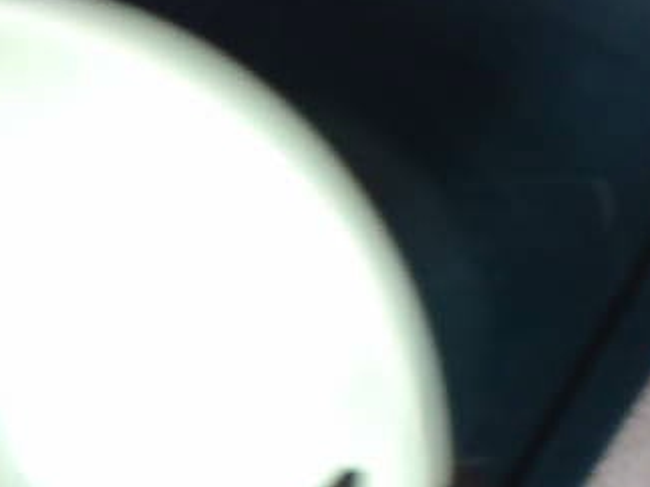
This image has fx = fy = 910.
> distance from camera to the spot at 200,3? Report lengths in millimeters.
175 millimeters, roughly.
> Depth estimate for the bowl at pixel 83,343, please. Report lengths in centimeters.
It's roughly 17.0 centimeters from the lens.
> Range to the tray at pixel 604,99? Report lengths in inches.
The tray at pixel 604,99 sits about 6.3 inches away.
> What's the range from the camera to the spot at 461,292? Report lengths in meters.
The camera is 0.166 meters from the spot at 461,292.
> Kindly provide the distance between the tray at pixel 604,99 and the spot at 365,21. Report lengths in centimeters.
Straight line: 4.6 centimeters.
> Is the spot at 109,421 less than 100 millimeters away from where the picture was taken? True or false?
false
